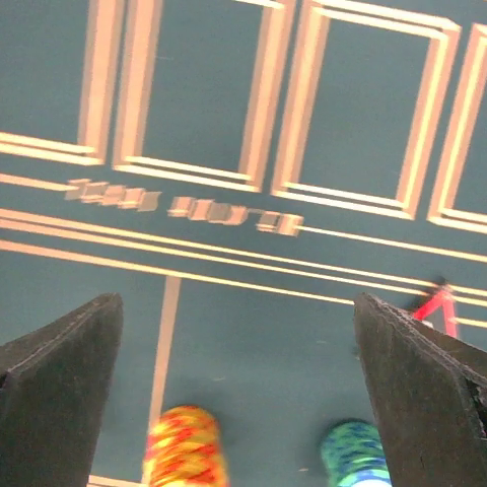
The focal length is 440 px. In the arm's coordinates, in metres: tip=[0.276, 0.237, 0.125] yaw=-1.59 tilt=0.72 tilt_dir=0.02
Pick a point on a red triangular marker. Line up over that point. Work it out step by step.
Red triangular marker: at (438, 303)
Going straight down, the gripper lands at: (241, 274)
Gap right in the picture ≈ 0.118 m
Gap up in the picture ≈ -0.016 m
Picture right, in the arm's axes = (cos(yaw), sin(yaw)) = (cos(-1.59), sin(-1.59)) = (-0.019, -1.000)
Picture up, in the arm's axes = (-sin(yaw), cos(yaw)) = (1.000, -0.019)
Move = gap right × picture right + gap up × picture up = 0.118 × (-0.019, -1.000) + (-0.016) × (1.000, -0.019) = (-0.018, -0.118) m
Goal = tip + move = (0.276, 0.237) + (-0.018, -0.118) = (0.258, 0.119) m
Distance to move = √((-0.018)² + (-0.118)²) = 0.119 m
Lined up before the move (within 0.02 m)? 0.119 ≥ 0.02, so no
